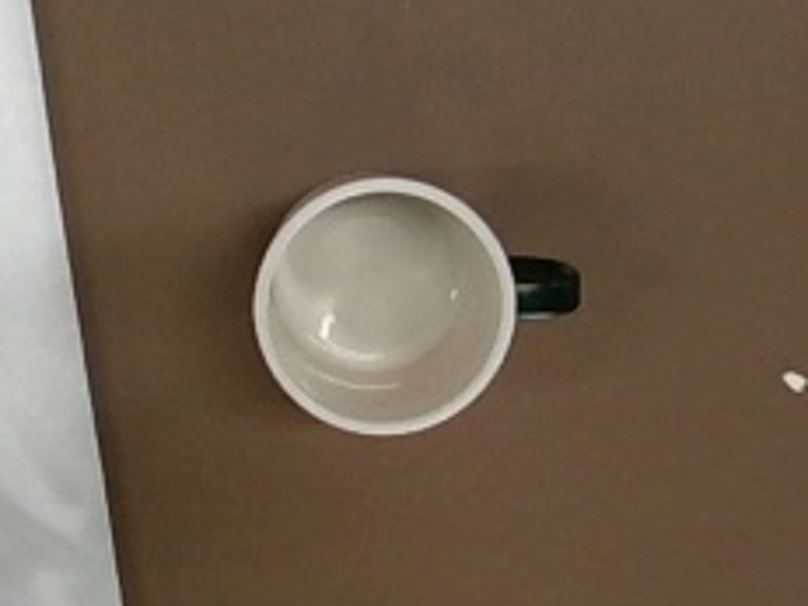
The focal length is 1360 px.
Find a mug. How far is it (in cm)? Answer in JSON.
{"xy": [390, 295], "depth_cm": 57.2}
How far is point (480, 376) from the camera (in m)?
0.503
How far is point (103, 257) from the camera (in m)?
0.573
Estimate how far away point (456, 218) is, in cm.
54.0
